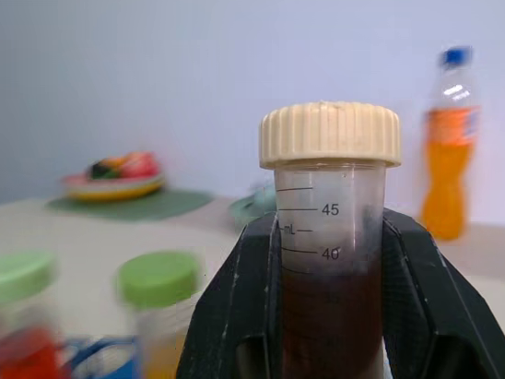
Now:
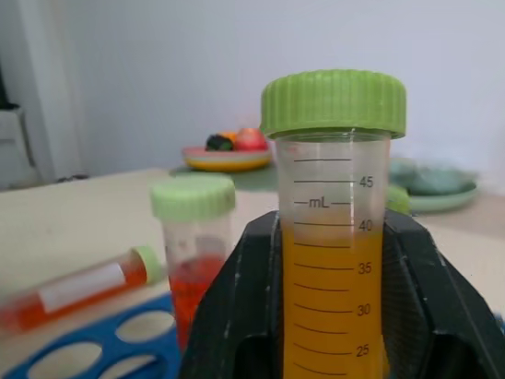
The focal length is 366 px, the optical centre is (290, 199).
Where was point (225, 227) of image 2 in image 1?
[42, 305]
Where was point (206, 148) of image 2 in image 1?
[91, 176]
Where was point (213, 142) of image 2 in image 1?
[98, 169]
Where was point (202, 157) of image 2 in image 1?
[83, 187]
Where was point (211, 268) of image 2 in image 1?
[30, 345]
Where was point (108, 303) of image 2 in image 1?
out of view
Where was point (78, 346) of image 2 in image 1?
out of view
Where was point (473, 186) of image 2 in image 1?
hidden
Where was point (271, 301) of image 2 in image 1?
on the gripper
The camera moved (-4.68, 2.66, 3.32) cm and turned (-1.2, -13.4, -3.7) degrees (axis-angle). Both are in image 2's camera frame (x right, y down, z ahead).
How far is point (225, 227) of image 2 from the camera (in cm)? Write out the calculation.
Match in image 1: (42, 305)
Lens distortion: small
Corrected for the turn = (42, 305) rotated by (1.2, 13.4, 3.7) degrees = (147, 273)
Disparity in x = 147 − 225 = -78 px
Pixels from centre = 147 − 290 = -143 px
Depth = (focal length × move right − pixels from centre × move ahead) / disparity = (366 × (-4.68) − (-143) × 3.32) / (-78) = (-1712.88 − (-474.76)) / (-78) = -1238.12 / (-78) = 15.9 cm
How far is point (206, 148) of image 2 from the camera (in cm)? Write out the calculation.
Match in image 1: (91, 176)
Lens distortion: small
Corrected for the turn = (91, 176) rotated by (1.2, 13.4, 3.7) degrees = (193, 162)
Disparity in y = 162 − 148 = 14 px
Pixels from centre = 162 − 199 = -37 px
Depth = (focal length × move down − pixels from centre × move ahead) / disparity = (366 × 2.66 − (-37) × 3.32) / 14 = (973.56 − (-122.84)) / 14 = 1096.4 / 14 = 78.3 cm
